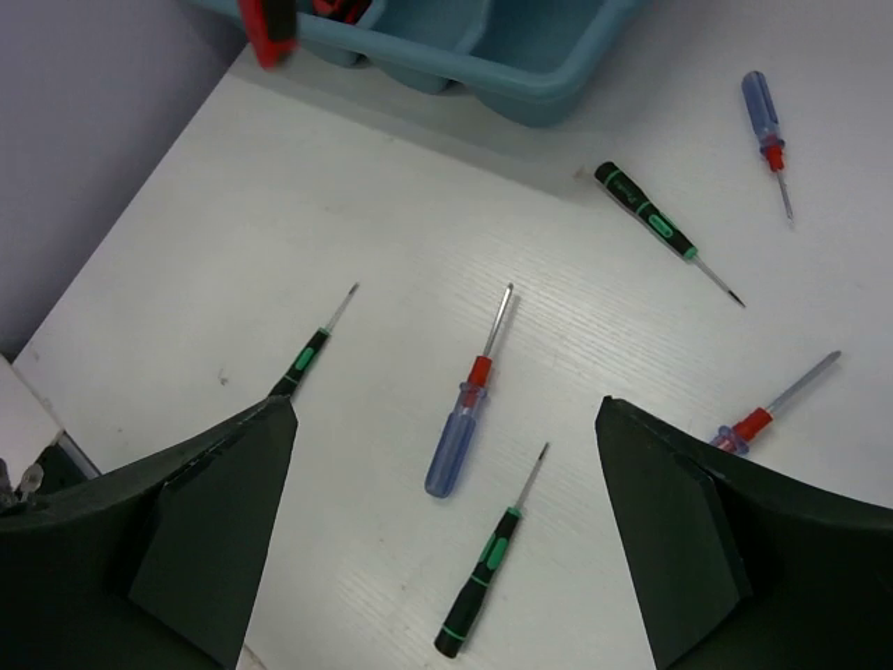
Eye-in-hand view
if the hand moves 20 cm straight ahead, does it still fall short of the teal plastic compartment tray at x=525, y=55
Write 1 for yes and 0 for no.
1

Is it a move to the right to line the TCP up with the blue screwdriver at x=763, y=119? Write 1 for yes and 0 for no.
1

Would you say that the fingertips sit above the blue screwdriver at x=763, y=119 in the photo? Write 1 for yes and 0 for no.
0.

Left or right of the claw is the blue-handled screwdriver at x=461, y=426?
Right.

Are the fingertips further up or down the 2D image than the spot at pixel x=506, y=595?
Up.

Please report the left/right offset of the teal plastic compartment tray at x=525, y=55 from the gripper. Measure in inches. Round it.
3 in to the right.

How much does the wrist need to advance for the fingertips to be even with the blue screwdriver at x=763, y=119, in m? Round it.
Approx. 0.29 m.

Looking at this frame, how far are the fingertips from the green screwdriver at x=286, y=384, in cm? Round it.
Approx. 33 cm.

